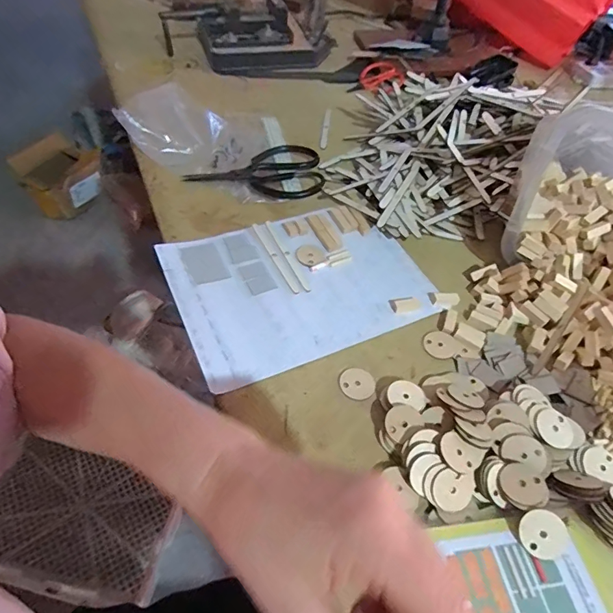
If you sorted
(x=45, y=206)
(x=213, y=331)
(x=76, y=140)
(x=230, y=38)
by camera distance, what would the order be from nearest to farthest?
(x=213, y=331)
(x=230, y=38)
(x=45, y=206)
(x=76, y=140)

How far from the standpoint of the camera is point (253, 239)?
539mm

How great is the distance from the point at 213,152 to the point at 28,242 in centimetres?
109.2

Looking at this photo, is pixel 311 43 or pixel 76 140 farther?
pixel 76 140

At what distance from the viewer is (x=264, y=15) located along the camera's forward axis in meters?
0.82

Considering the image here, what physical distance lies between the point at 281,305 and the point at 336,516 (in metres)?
0.31

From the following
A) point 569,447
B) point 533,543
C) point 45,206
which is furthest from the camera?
point 45,206

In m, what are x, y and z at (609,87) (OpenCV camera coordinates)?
(0.628, -0.455, 0.920)

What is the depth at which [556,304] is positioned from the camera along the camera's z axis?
469 mm

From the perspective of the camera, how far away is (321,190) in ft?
1.99

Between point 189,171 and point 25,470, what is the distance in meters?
0.86

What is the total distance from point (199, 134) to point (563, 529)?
665 mm

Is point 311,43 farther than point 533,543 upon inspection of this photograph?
Yes

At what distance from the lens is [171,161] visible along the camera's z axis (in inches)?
24.33

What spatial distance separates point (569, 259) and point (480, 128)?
25.3cm

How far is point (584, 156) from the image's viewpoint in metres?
0.68

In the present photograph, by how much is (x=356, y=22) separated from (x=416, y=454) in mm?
1030

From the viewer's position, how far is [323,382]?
0.42 meters

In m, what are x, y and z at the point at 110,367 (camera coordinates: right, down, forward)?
(-0.120, 0.038, 0.272)

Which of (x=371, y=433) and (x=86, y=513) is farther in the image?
(x=86, y=513)

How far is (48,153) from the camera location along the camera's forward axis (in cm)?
157.7

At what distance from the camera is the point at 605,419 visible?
416 millimetres

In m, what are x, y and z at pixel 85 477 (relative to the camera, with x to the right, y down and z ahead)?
(-0.515, 0.399, 1.034)
